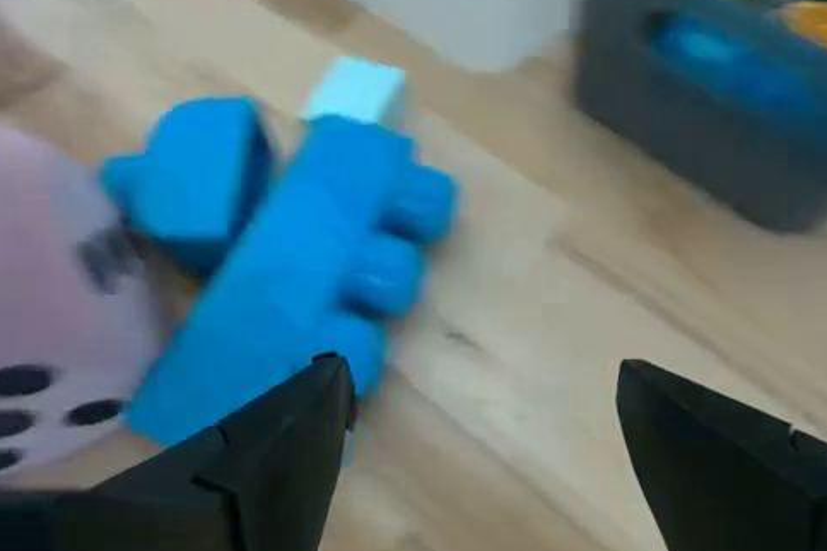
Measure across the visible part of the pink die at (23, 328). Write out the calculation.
Actual span ≈ 10.3 cm
Endpoints: (23, 132), (23, 468)
Apparent span = 468 − 132 = 336 px
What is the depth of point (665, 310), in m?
0.207
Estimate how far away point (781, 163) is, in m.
0.191
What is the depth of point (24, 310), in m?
0.135
